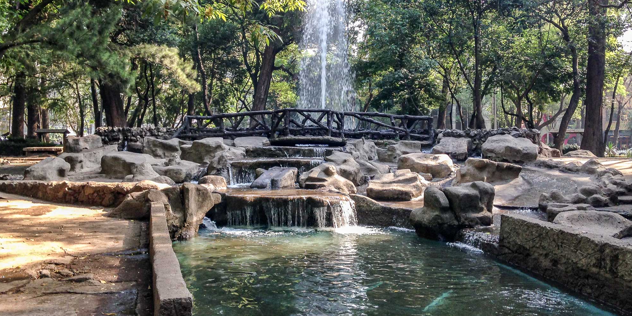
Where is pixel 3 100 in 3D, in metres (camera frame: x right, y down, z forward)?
(-21.05, -3.84, 34.62)

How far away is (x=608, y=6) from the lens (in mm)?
13289

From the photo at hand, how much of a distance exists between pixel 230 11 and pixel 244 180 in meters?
12.3

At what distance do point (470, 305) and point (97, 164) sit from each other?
12022 millimetres

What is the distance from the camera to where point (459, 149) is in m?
15.3

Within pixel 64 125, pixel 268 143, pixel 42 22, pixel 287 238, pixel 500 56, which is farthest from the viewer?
pixel 64 125

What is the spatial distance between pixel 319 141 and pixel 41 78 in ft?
47.5

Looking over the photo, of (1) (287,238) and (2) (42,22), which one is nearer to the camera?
(1) (287,238)

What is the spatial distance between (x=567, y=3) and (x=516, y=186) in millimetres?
9056

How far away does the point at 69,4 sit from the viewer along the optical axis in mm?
12098

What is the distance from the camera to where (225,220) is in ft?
29.1

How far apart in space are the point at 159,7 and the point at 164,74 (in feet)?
50.0

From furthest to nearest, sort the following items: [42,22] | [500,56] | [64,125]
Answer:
[64,125]
[500,56]
[42,22]

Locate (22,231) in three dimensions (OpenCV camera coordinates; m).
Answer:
(-3.12, 0.78, 5.48)

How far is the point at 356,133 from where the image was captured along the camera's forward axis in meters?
17.6

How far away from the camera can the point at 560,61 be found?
19.4m

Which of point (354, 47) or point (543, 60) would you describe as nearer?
point (543, 60)

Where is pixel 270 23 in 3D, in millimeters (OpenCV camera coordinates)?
(-1938, -5779, 22058)

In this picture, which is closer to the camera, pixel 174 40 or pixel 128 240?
pixel 128 240

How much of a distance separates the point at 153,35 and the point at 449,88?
1213 cm

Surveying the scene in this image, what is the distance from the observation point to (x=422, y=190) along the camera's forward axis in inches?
419

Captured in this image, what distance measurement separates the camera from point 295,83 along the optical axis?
26763 millimetres

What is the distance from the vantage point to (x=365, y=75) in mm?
23014
